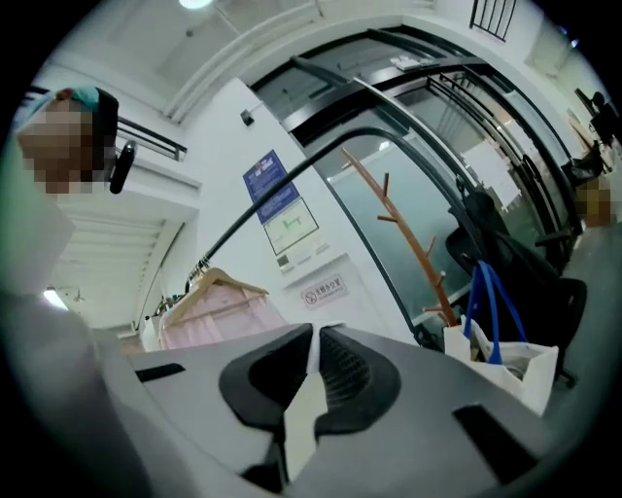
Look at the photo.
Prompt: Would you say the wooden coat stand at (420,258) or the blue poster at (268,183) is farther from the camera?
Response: That would be the blue poster.

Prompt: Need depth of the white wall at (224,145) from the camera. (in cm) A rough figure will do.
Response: Roughly 110 cm from the viewpoint.

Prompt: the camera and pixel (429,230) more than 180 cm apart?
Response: No

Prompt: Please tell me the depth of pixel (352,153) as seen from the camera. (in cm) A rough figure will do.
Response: 109 cm from the camera.

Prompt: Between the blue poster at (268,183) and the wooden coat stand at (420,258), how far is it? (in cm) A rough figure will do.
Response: Straight line: 91 cm.

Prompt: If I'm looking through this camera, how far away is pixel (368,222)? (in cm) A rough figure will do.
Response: Estimated at 102 cm.

